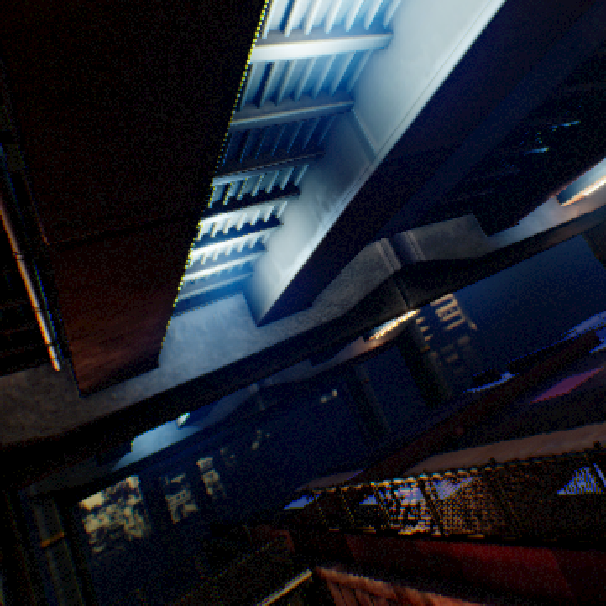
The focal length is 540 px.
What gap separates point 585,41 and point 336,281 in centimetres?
1164

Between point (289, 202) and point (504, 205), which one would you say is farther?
point (504, 205)

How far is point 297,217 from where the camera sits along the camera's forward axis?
1337 cm

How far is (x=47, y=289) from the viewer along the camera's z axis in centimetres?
1236

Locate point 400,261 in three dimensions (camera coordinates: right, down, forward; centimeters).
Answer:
(410, -180, 2193)

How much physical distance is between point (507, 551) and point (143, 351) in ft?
33.0

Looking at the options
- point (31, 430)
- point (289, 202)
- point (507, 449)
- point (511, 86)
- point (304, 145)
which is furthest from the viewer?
point (507, 449)

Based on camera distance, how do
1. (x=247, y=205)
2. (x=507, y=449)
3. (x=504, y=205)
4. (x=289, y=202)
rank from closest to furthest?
(x=247, y=205)
(x=289, y=202)
(x=507, y=449)
(x=504, y=205)

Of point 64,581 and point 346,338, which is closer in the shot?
point 346,338

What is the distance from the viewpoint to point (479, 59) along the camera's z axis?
23.5 ft

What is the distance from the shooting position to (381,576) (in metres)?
14.5

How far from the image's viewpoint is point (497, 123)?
1606 centimetres

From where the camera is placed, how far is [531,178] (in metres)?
19.8

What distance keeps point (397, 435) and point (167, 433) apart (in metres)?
16.7

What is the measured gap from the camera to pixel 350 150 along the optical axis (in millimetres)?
10241

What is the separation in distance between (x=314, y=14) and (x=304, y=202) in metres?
5.89

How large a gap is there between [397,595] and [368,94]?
11469mm

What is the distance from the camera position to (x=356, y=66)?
9.01 m

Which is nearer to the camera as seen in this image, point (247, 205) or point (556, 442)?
point (247, 205)

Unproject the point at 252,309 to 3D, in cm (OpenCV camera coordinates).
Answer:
(-159, 9, 1891)

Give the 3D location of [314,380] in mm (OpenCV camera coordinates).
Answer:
(1330, 6245, 48157)

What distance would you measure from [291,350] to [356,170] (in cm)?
1123

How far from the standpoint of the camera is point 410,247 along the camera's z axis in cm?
2181
